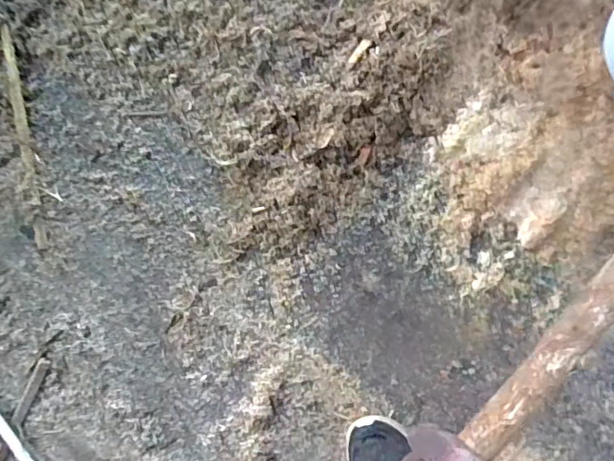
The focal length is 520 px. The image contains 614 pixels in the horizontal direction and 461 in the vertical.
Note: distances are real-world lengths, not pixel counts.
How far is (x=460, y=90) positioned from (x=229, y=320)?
1.439 feet

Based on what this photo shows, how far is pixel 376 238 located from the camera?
2.376ft

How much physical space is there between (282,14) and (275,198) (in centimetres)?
24.1

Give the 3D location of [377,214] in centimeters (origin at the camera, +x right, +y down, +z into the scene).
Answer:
(9.7, -2.2, 72.1)

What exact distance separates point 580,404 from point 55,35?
2.885 ft

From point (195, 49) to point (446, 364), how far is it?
1.817ft

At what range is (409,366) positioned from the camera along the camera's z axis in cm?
74.1

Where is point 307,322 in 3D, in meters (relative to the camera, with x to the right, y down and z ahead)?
(0.001, 0.130, 0.738)

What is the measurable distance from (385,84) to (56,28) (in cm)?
44.0

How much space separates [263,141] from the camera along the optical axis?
700 millimetres

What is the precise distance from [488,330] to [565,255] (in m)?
0.147

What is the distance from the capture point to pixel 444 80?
0.671m

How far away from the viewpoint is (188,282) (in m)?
0.735

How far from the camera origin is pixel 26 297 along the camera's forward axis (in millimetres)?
743

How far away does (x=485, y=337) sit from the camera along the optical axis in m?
0.731

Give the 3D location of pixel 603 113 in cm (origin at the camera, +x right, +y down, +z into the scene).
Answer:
(37.5, -14.8, 65.5)

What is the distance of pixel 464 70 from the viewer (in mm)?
663

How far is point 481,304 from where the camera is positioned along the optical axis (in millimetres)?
726
